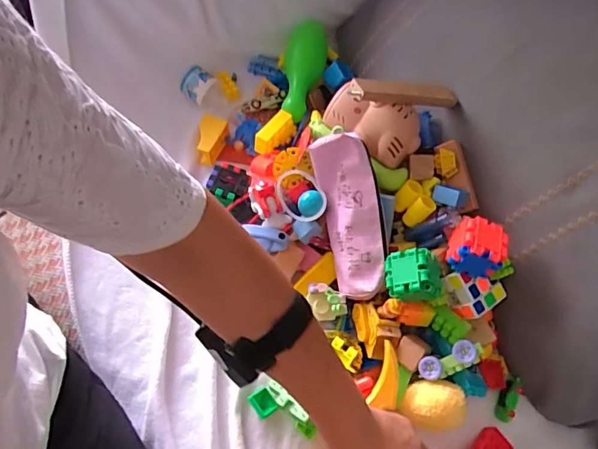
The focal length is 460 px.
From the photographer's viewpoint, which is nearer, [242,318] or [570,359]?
[242,318]

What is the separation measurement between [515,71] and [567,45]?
56mm

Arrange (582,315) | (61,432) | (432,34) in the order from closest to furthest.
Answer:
(61,432) → (582,315) → (432,34)

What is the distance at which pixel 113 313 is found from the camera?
556 millimetres

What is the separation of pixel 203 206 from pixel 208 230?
0.018 m

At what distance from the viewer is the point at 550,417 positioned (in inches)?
20.94

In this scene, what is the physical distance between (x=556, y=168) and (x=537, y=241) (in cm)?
8.3

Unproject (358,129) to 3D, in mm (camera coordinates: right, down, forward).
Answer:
(70, -113, 554)

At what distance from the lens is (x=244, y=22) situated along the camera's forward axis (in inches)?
27.66

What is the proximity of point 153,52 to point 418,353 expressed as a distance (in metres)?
0.559

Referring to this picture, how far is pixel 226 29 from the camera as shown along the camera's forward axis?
693 mm

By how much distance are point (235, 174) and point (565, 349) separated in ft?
1.428

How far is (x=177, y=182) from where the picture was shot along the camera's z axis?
1.027 ft

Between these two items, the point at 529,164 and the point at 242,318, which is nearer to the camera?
the point at 242,318

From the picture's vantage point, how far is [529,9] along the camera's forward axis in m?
0.520

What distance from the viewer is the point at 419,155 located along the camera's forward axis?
556 millimetres

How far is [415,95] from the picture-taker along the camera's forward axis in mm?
547

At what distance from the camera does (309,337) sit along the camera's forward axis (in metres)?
0.381

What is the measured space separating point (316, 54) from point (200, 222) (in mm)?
487

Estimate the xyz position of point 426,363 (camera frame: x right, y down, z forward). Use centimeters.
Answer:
(13.8, 15.1, 50.4)

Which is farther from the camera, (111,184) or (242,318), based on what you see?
(242,318)

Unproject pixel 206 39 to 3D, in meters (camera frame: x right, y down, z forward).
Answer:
(-0.136, -0.272, 0.681)

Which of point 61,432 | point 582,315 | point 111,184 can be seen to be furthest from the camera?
point 582,315
